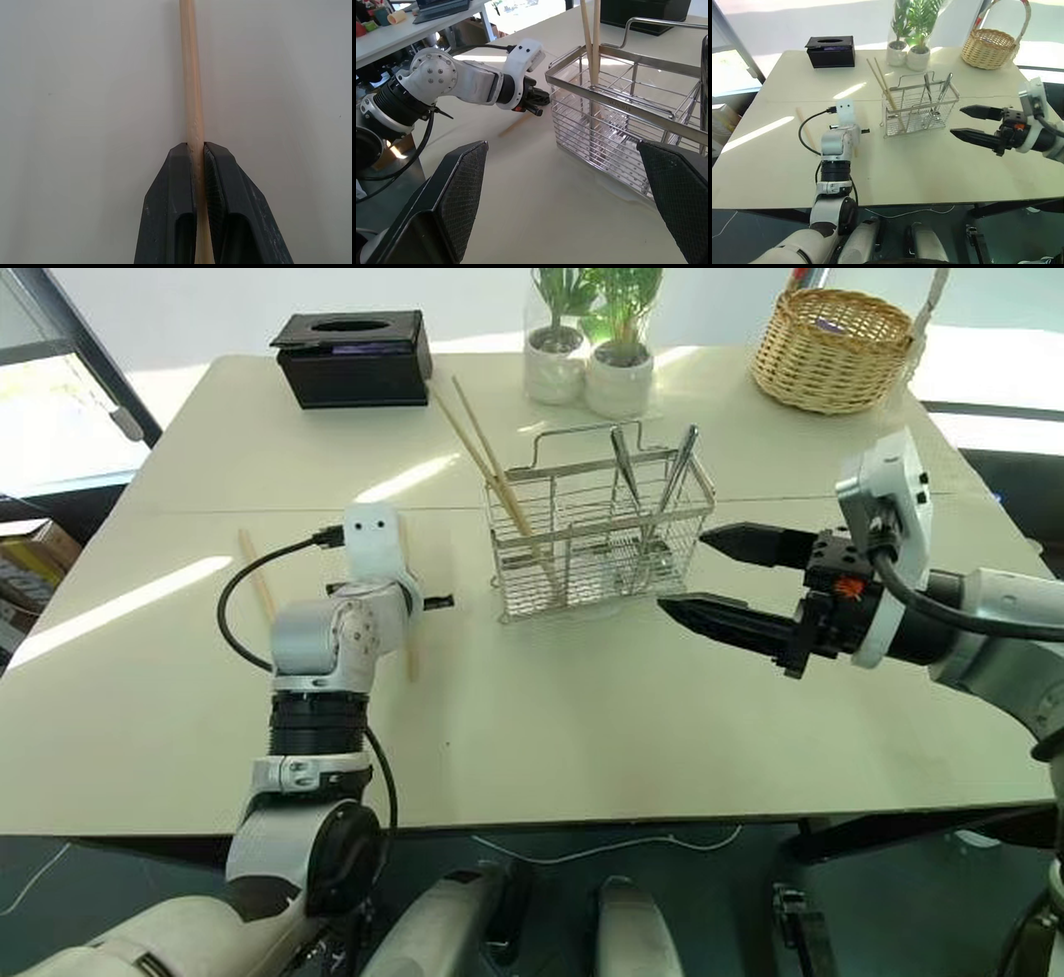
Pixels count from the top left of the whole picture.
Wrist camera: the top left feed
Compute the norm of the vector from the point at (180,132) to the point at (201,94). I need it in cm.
Approximately 2.0 centimeters.
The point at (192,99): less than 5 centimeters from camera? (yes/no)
No
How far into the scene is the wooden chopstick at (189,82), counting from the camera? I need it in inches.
Maybe 4.0 inches.
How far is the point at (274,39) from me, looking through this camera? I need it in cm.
12.0 centimeters or so.
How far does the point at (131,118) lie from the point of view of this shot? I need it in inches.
It's roughly 4.3 inches from the lens.
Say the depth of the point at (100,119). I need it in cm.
About 11.1 centimeters from the camera.
